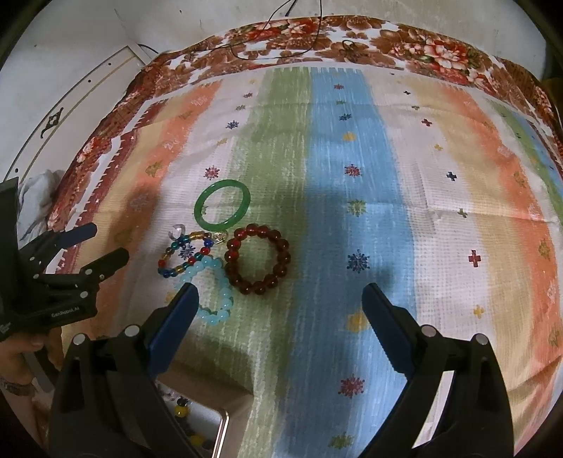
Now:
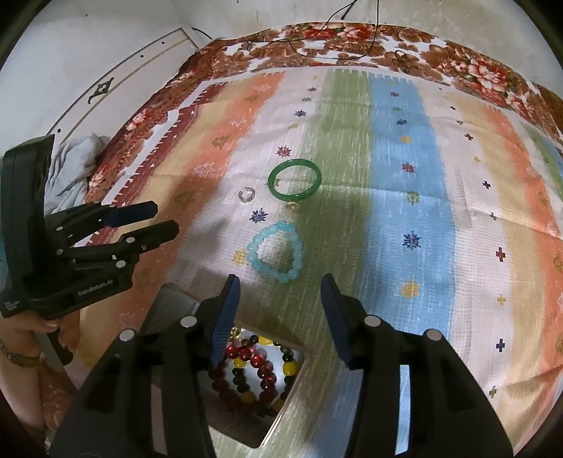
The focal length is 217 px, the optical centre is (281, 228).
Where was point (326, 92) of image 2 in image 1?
[262, 96]
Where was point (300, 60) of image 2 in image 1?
[240, 65]
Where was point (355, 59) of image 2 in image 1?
[298, 55]
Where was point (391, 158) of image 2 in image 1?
[331, 162]
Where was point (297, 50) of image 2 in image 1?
[238, 54]
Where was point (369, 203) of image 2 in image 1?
[304, 221]
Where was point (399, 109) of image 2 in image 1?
[344, 102]
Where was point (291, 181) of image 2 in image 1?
[218, 207]
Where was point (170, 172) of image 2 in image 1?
[110, 207]
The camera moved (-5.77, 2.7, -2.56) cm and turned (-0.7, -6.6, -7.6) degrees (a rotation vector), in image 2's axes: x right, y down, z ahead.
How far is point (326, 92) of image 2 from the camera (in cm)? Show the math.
In image 1: (262, 96)
Lens distortion: too large to triangulate
Depth ≈ 39.8 cm
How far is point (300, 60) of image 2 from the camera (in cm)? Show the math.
In image 1: (240, 65)
Lens distortion: too large to triangulate
Depth ≈ 52.2 cm
